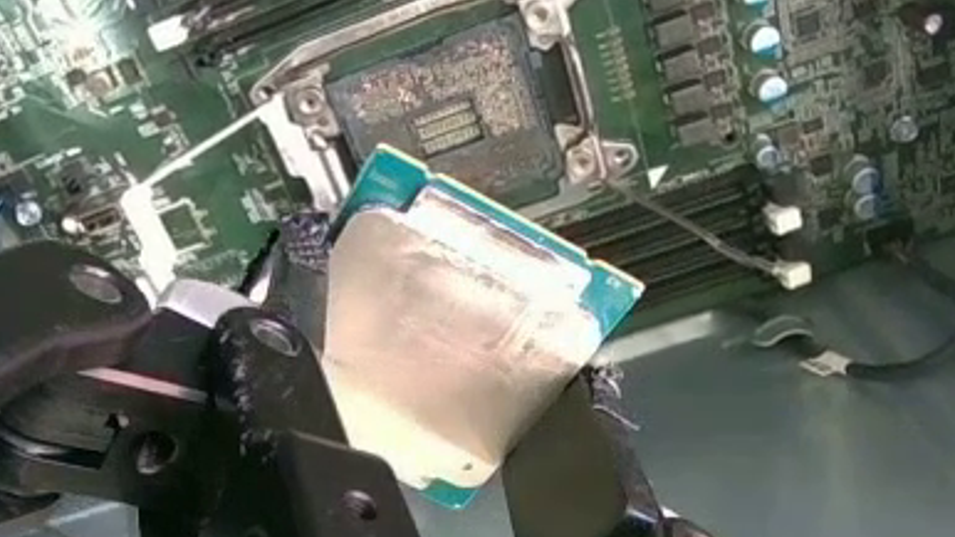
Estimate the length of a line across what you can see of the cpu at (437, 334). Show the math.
Physical size ≈ 4.0 cm
Endpoints: (326, 273), (551, 398)
Apparent size = √((551 − 326)² + (398 − 273)²) = 257 px
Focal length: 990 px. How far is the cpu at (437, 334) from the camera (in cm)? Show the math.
Depth = focal length × physical size ÷ apparent size = 990 × 4.0 ÷ 257 = 15.4 cm
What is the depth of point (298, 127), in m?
0.288
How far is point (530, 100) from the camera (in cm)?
28.7
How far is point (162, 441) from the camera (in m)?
0.110
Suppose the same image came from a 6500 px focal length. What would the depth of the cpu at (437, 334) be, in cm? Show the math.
Depth = focal length × physical size ÷ apparent size = 6500 × 4.0 ÷ 257 = 101.2 cm
